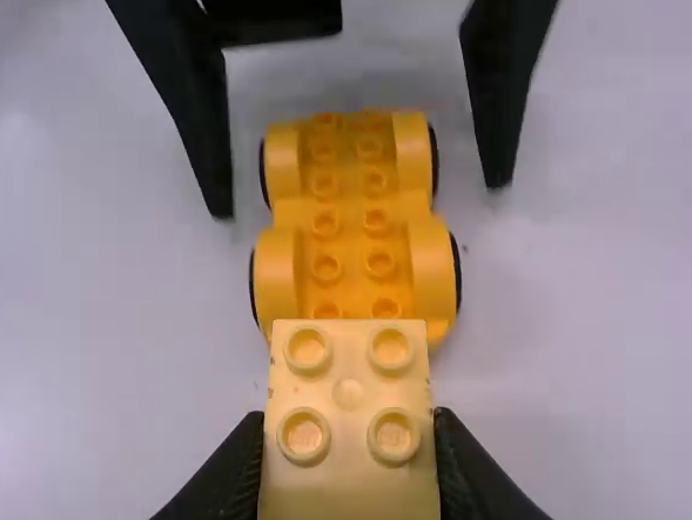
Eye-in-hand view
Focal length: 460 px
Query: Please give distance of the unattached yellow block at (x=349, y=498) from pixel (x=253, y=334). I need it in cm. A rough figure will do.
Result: about 8 cm
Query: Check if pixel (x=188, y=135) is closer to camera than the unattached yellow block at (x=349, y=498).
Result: no
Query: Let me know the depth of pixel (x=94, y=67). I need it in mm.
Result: about 243 mm
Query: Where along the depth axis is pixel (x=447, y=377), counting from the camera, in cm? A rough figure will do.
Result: about 14 cm
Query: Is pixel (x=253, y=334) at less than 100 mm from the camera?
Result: no
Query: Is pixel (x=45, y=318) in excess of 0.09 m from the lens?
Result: yes
